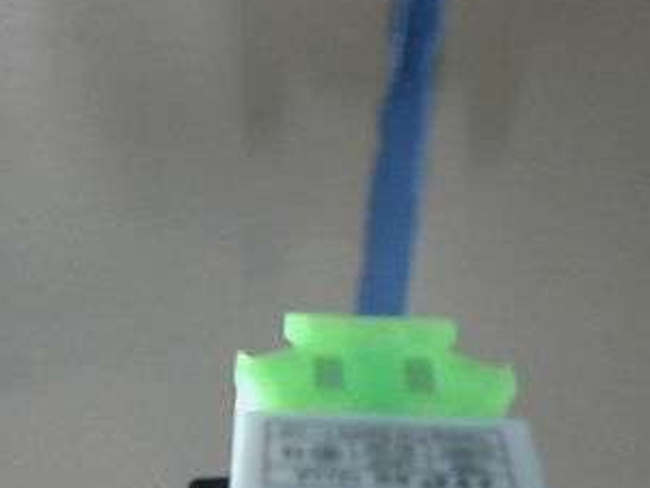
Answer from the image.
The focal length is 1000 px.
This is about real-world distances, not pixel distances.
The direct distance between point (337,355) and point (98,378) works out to 4.1 in.
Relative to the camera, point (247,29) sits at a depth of 7.5 in.
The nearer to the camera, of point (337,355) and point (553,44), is point (337,355).
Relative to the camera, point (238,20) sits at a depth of 7.5 in.
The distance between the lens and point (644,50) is 7.6 in.
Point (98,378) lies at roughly 9.2 in from the camera.
